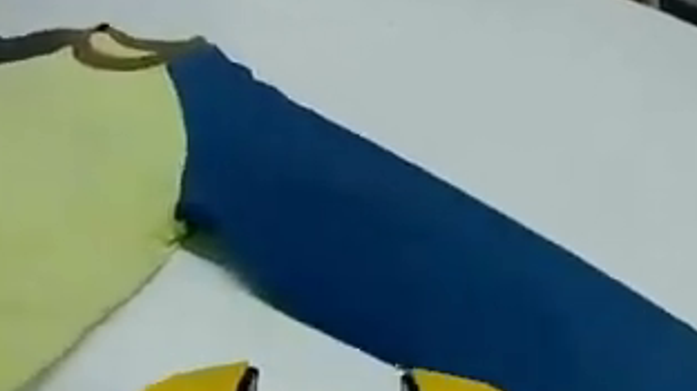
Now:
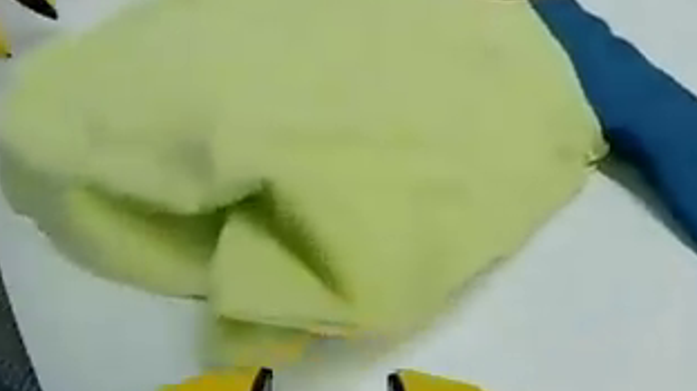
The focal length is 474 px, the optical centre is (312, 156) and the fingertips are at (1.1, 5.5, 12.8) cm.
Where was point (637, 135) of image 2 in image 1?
[211, 205]
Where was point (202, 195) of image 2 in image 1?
out of view
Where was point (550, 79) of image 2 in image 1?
[159, 152]
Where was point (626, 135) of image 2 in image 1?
[200, 207]
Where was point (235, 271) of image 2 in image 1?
out of view
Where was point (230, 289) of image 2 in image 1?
out of view
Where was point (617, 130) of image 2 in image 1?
[191, 204]
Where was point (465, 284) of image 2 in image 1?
out of view
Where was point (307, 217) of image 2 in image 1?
out of view
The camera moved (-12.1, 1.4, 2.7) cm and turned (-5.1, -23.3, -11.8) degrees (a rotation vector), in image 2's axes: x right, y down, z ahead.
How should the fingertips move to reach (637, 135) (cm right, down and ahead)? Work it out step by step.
In image 1: (211, 205)
Lens distortion: too large to triangulate
Depth ≈ 19.8 cm
Right of the camera ≈ 16.4 cm
Down from the camera ≈ -1.1 cm
Offset = (right, down, depth) - fingertips = (16.4, -1.1, 19.8) - (1.1, 5.5, 12.8) = (15.3, -6.6, 7.0) cm
If I closed now, would that point be between the fingertips? no
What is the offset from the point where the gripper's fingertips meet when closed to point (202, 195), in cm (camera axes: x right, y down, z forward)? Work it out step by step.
In image 1: out of view, so can't triangulate
Depth ≈ 20.3 cm
Right of the camera = (x - centre x) · depth / focal length = (202 - 312) · 20.3 / 474 = -4.7 cm
Down from the camera = (y - centre y) · depth / focal length = (195 - 156) · 20.3 / 474 = 1.7 cm
Offset = (right, down, depth) - fingertips = (-4.7, 1.7, 20.3) - (1.1, 5.5, 12.8) = (-5.8, -3.8, 7.5) cm
If I closed now, would that point be between the fingertips? no
